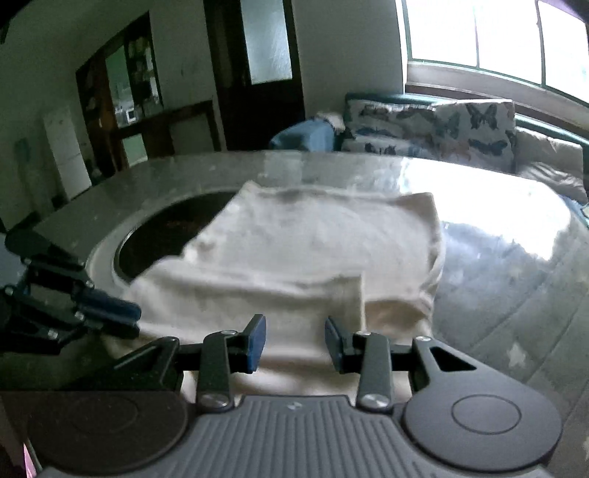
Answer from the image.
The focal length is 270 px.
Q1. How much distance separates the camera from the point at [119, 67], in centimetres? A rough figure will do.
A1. 268 centimetres.

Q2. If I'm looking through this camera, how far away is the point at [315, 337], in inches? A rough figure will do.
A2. About 7 inches from the camera.

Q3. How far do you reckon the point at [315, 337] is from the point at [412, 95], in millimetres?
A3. Close to 2020 millimetres.

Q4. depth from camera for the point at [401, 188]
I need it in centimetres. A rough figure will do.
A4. Looks like 39 centimetres.

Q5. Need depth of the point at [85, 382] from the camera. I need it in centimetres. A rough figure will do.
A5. It's roughly 5 centimetres from the lens.

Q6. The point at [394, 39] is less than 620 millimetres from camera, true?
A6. no

